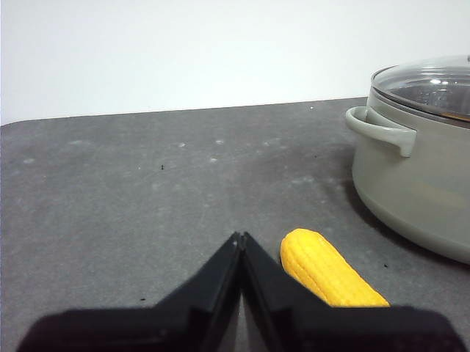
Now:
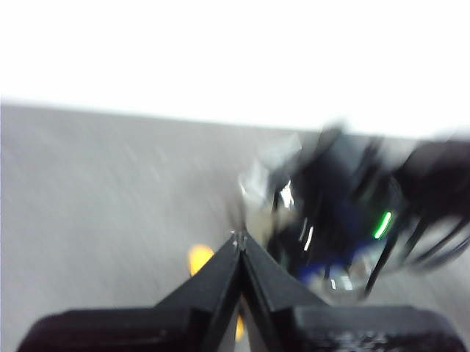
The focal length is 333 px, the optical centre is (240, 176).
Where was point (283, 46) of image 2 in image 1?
out of view
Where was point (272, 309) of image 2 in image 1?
on the gripper
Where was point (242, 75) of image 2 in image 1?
[301, 32]
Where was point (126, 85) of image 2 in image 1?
[164, 70]
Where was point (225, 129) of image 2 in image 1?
[290, 105]
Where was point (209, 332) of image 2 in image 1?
on the gripper
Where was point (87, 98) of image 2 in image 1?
[124, 95]
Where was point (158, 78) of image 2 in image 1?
[199, 55]
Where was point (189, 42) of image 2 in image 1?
out of view
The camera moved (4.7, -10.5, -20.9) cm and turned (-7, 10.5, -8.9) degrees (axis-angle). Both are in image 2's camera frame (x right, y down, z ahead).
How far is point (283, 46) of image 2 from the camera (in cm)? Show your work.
Match in image 1: out of view, so can't triangulate
Depth by eye ~ 84.9 cm
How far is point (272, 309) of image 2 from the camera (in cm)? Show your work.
Match in image 1: it moves with the camera, so can't triangulate
Depth by eye ~ 7.4 cm
